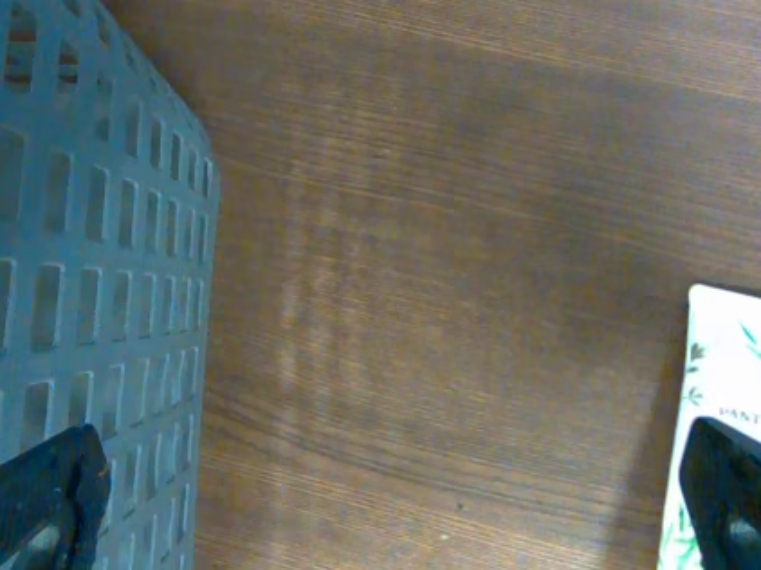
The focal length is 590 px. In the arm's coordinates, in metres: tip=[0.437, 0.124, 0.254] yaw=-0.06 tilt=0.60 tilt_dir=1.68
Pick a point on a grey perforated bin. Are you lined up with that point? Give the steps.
Grey perforated bin: at (22, 193)
Where the gripper would land if it went straight down: (444, 360)
Gap right in the image ≈ -0.115 m
Gap up in the image ≈ 0.056 m
Image right, in the arm's axes = (cos(yaw), sin(yaw)) = (cos(-0.06), sin(-0.06)) = (0.998, -0.060)
Image up, in the arm's axes = (-sin(yaw), cos(yaw)) = (0.060, 0.998)
Move = gap right * image right + gap up * image up = -0.115 * (0.998, -0.060) + 0.056 * (0.060, 0.998) = (-0.111, 0.063) m
Goal = tip + move = (0.437, 0.124) + (-0.111, 0.063) = (0.326, 0.187) m
Length of the move = sqrt((-0.111)^2 + 0.063^2) = 0.128 m
Lined up (within 0.02 m)? 0.128 >= 0.02, so no
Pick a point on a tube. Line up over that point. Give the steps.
Tube: at (760, 343)
Where the gripper would land if it went straight down: (444, 360)
Gap right in the image ≈ 0.180 m
Gap up in the image ≈ 0.013 m
Image right, in the arm's axes = (cos(yaw), sin(yaw)) = (cos(-0.06), sin(-0.06)) = (0.998, -0.060)
Image up, in the arm's axes = (-sin(yaw), cos(yaw)) = (0.060, 0.998)
Move = gap right * image right + gap up * image up = 0.180 * (0.998, -0.060) + 0.013 * (0.060, 0.998) = (0.180, 0.002) m
Goal = tip + move = (0.437, 0.124) + (0.180, 0.002) = (0.617, 0.126) m
Length of the move = sqrt(0.180^2 + 0.002^2) = 0.180 m
Already lined up (within 0.02 m)? 0.180 >= 0.02, so no
